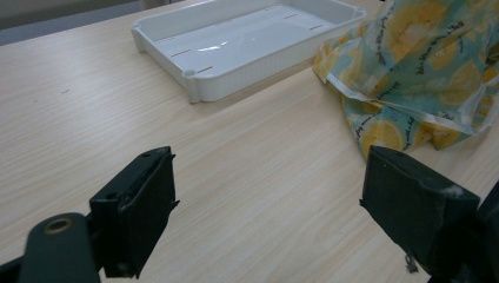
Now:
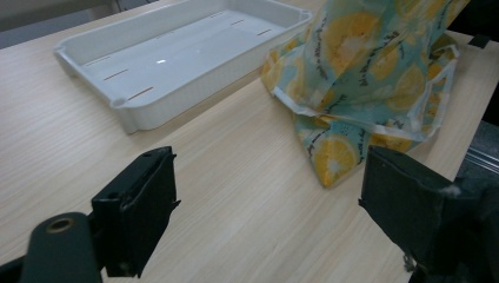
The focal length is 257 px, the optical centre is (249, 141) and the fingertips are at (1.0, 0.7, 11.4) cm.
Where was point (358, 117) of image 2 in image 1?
[409, 106]
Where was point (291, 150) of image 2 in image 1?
[338, 132]
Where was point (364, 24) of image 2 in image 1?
[431, 12]
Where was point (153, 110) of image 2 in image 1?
[217, 83]
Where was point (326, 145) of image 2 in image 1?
[376, 127]
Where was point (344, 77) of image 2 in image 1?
[401, 63]
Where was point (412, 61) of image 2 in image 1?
[470, 57]
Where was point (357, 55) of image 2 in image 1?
[420, 42]
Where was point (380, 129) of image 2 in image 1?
[430, 118]
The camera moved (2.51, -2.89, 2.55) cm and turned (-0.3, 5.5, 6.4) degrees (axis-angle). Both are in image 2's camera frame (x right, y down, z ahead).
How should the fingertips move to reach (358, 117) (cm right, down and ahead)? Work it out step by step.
Match in image 1: (409, 106)
Lens distortion: small
With the camera's turn undone = (409, 106) rotated by (0.3, -5.5, -6.4) degrees = (372, 91)
Parallax in y = 91 - 117 = -26 px
Pixels from centre = 91 - 141 = -50 px
Depth = (focal length * move down - pixels from centre * move ahead) / parallax = (257 * (-2.89) - (-50) * 2.55) / (-26) = (-742.73 - (-127.5)) / (-26) = -615.23 / (-26) = 23.7 cm
Right of the camera = (x - centre x) * depth / focal length = (358 - 249) * 23.7 / 257 = 10.1 cm
Down from the camera = (y - centre y) * depth / focal length = (117 - 141) * 23.7 / 257 = -2.2 cm
Offset = (right, down, depth) - fingertips = (10.1, -2.2, 23.7) - (1.0, 0.7, 11.4) = (9.1, -2.9, 12.3) cm
Between the fingers? no
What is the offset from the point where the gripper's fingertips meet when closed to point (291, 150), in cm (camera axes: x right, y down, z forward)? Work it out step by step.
Match in image 1: (338, 132)
Lens distortion: small
With the camera's turn undone = (338, 132) rotated by (0.3, -5.5, -6.4) degrees = (310, 123)
Parallax in y = 123 - 150 = -27 px
Pixels from centre = 123 - 141 = -18 px
Depth = (focal length * move down - pixels from centre * move ahead) / parallax = (257 * (-2.89) - (-18) * 2.55) / (-27) = (-742.73 - (-45.9)) / (-27) = -696.83 / (-27) = 25.8 cm
Right of the camera = (x - centre x) * depth / focal length = (291 - 249) * 25.8 / 257 = 4.2 cm
Down from the camera = (y - centre y) * depth / focal length = (150 - 141) * 25.8 / 257 = 0.9 cm
Offset = (right, down, depth) - fingertips = (4.2, 0.9, 25.8) - (1.0, 0.7, 11.4) = (3.2, 0.2, 14.4) cm
Between the fingers? no
